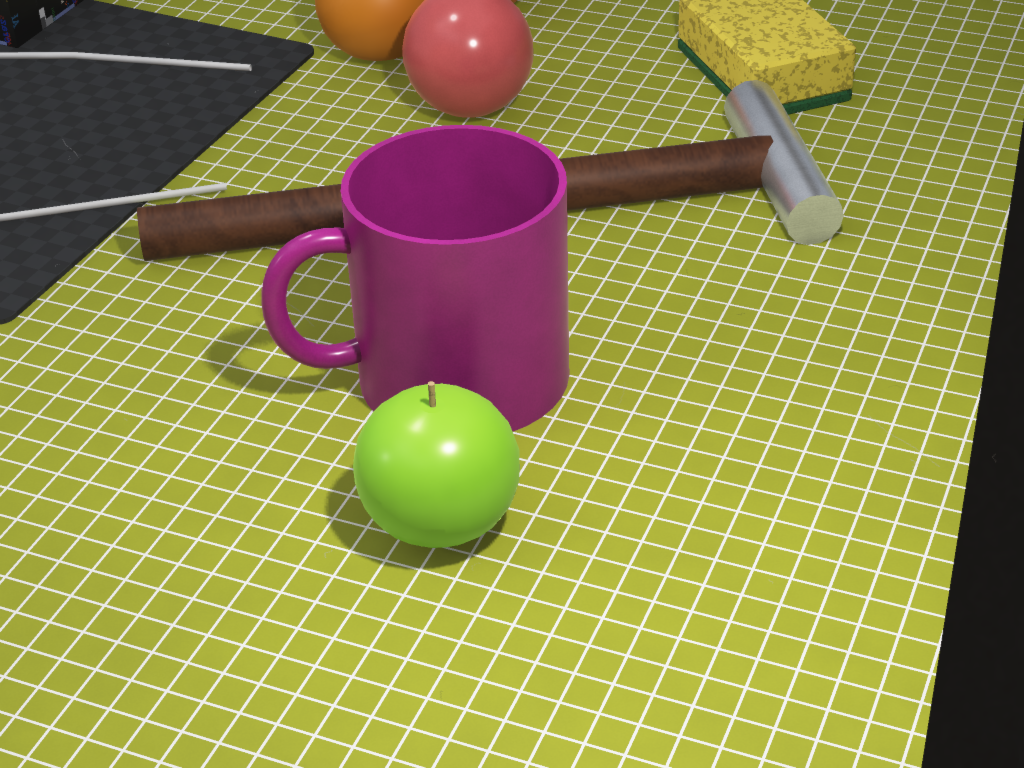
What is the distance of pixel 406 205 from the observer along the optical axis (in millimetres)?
783

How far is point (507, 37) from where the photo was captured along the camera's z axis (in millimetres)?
925

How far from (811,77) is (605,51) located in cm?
12.5

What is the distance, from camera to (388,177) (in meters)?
0.769

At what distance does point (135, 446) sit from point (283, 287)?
0.305 ft

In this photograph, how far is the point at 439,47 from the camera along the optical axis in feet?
3.023

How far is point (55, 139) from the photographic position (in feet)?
3.131

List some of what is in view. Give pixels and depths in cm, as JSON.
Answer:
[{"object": "mug", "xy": [446, 289], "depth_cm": 71.3}, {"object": "sponge", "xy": [769, 49], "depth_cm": 94.6}]

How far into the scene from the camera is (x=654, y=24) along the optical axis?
104.1 cm

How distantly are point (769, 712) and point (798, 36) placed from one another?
434mm

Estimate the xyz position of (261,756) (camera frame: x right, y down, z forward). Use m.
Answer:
(-0.084, 0.125, 0.630)

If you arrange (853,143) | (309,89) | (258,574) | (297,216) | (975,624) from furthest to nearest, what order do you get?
(309,89) > (853,143) > (297,216) > (258,574) > (975,624)

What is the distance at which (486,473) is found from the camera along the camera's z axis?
0.677 meters

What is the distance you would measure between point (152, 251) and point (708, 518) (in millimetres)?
298

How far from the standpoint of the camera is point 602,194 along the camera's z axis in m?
0.878

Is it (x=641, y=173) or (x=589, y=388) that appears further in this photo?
(x=641, y=173)

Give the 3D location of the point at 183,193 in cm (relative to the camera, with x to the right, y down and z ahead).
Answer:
(-15.9, -9.2, 90.5)

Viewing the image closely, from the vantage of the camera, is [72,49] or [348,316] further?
[72,49]
